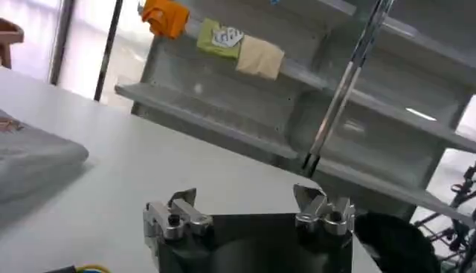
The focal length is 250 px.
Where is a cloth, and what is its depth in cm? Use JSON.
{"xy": [166, 14], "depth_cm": 103.9}
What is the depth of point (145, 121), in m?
0.604
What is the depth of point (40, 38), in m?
1.688
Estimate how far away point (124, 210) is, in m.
0.277
